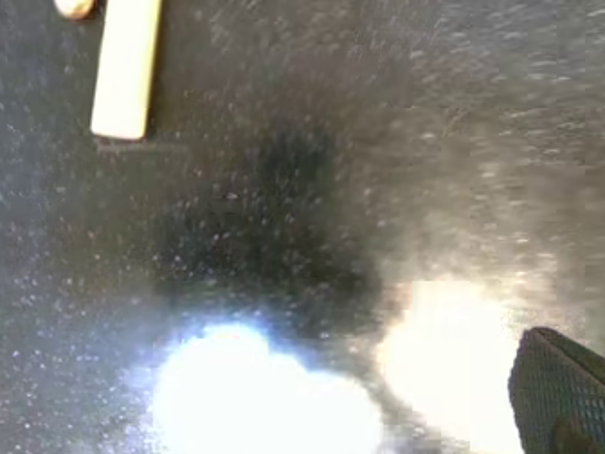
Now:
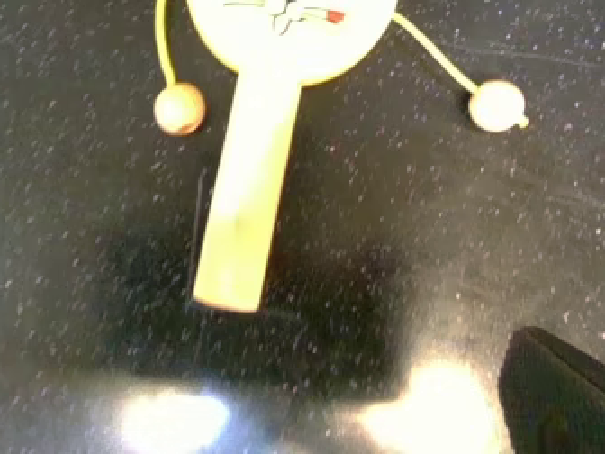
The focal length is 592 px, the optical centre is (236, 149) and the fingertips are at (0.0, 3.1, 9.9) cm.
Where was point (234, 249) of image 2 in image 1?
[121, 91]
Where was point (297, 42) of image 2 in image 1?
out of view
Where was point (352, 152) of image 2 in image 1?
[215, 14]
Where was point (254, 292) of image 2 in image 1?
[138, 123]
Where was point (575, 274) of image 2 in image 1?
[401, 90]
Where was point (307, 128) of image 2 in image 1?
[177, 2]
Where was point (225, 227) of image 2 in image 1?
[110, 74]
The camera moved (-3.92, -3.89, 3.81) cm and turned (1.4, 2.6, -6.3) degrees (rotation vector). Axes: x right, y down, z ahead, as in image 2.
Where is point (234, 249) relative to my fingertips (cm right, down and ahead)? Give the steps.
Same point in image 1: (121, 91)
Lens distortion: small
With the camera's turn undone = (121, 91) rotated by (-1.4, -2.6, 6.3) degrees = (100, 91)
Parallax in y = 91 - 249 = -158 px
Pixels from centre = 91 - 149 = -58 px
Depth = (focal length · move down - pixels from centre · move ahead) / parallax = (592 · (-3.89) - (-58) · 3.81) / (-158) = (-2302.88 - (-220.98)) / (-158) = -2081.9 / (-158) = 13.2 cm
Right of the camera = (x - centre x) · depth / focal length = (234 - 236) · 13.2 / 592 = 0.0 cm
Down from the camera = (y - centre y) · depth / focal length = (249 - 149) · 13.2 / 592 = 2.2 cm
Offset = (right, down, depth) - fingertips = (0.0, 2.2, 13.2) - (0.0, 3.1, 9.9) = (0.0, -0.9, 3.3) cm
If I closed now, would that point be between the fingertips? no
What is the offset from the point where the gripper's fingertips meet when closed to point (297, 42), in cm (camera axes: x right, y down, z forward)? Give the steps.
Same point in image 1: out of view, so can't triangulate
Depth ≈ 12.8 cm
Right of the camera = (x - centre x) · depth / focal length = (297 - 236) · 12.8 / 592 = 1.3 cm
Down from the camera = (y - centre y) · depth / focal length = (42 - 149) · 12.8 / 592 = -2.3 cm
Offset = (right, down, depth) - fingertips = (1.3, -2.3, 12.8) - (0.0, 3.1, 9.9) = (1.3, -5.4, 2.9) cm
If I closed now, would that point be between the fingertips? no
